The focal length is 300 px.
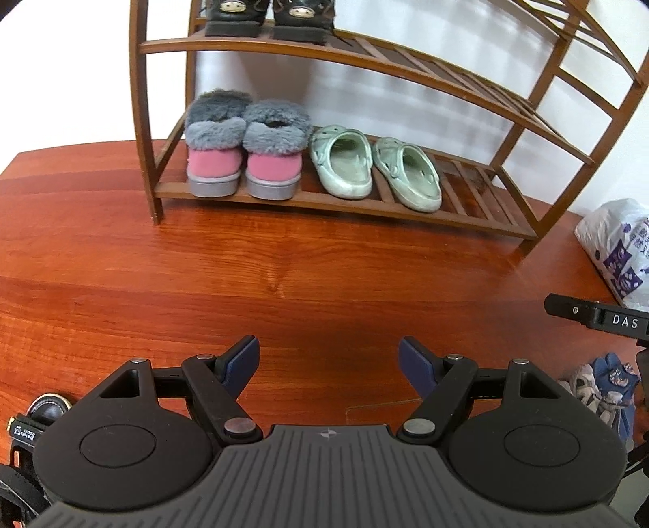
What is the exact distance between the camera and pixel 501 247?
54.0 centimetres

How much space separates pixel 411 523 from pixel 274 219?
0.43m

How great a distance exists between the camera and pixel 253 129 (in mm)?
317

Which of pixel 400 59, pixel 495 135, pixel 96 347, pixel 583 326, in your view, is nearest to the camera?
pixel 96 347

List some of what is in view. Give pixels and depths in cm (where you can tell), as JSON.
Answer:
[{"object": "wooden shoe rack", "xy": [325, 203], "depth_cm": 40.2}, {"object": "red wooden floor", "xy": [284, 276], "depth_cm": 37.9}, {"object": "black sandal", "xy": [36, 410]}]

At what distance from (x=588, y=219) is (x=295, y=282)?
87.1 centimetres

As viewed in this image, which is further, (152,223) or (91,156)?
(91,156)

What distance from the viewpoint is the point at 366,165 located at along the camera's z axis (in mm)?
425

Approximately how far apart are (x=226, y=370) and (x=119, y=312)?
11.03 inches

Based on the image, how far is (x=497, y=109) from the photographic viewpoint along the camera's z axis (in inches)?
11.67

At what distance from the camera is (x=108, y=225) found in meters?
0.35

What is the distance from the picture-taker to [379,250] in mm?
447

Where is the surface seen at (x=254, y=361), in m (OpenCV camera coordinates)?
(-0.034, 0.042, 0.129)

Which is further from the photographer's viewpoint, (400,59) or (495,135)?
(495,135)

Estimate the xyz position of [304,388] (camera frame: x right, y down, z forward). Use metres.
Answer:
(-0.028, 0.125, 0.299)

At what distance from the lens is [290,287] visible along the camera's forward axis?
37.1 cm

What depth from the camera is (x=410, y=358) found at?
0.408 feet

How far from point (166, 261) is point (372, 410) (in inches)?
11.98
